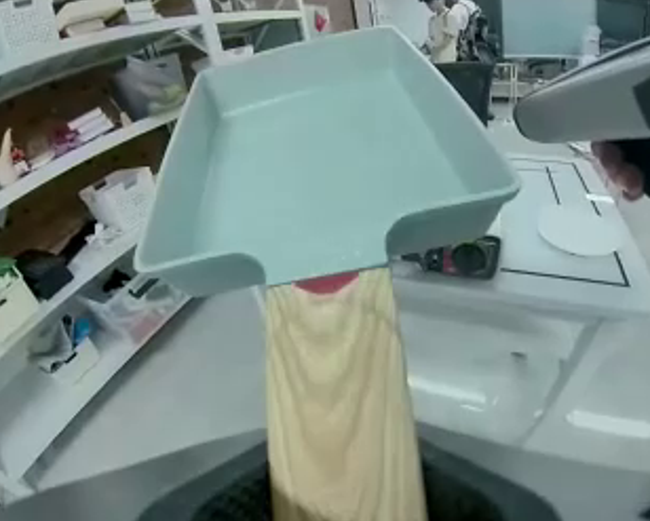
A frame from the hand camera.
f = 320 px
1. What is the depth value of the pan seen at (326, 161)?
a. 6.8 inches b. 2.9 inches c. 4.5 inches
a
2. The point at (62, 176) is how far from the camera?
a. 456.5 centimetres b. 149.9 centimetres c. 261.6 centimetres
b
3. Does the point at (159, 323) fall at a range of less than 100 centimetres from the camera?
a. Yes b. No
b
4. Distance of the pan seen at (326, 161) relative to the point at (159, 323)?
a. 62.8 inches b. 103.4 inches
a
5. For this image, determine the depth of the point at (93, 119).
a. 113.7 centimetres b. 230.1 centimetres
a
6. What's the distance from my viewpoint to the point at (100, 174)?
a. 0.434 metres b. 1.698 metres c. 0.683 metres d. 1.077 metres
b
